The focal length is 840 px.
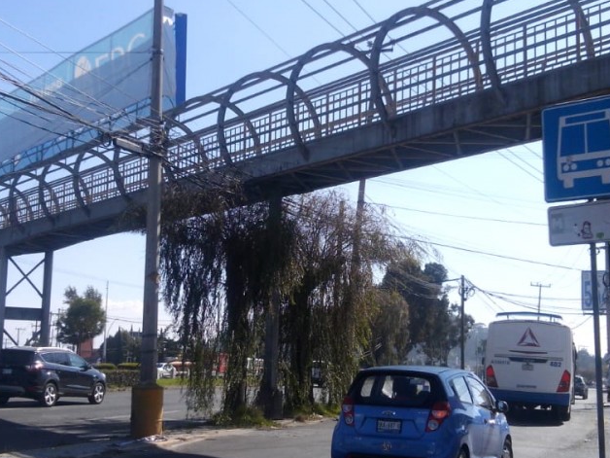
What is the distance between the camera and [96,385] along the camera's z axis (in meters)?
26.8

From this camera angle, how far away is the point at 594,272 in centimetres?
770

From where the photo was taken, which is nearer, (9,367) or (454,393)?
(454,393)

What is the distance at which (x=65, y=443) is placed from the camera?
1470cm

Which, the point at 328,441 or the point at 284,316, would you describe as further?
the point at 284,316

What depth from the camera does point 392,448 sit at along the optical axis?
10.7 meters

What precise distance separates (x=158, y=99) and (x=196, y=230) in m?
3.92

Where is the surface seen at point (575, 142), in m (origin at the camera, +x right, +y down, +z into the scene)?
(2.63, -0.84, 8.12)

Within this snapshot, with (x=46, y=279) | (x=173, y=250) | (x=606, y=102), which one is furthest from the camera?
(x=46, y=279)

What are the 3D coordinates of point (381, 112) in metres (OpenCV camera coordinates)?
(1.59, -2.43, 17.38)

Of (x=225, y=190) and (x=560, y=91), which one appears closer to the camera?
(x=560, y=91)

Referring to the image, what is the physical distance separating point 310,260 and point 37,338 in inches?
800

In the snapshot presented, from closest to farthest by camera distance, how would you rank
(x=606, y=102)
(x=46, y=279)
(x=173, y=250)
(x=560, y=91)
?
(x=606, y=102), (x=560, y=91), (x=173, y=250), (x=46, y=279)

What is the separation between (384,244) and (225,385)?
6577mm

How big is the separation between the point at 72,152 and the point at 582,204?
18.6 metres

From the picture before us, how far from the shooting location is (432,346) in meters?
52.2

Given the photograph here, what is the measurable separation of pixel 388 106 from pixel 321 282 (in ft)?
21.4

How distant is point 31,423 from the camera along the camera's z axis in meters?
19.0

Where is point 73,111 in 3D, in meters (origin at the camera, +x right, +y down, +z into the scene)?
(-7.29, -3.70, 26.36)

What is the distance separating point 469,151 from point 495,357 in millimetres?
11166

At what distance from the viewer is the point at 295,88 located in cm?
1857

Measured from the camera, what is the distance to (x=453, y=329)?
54.4 metres

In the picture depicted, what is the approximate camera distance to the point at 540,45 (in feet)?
50.5
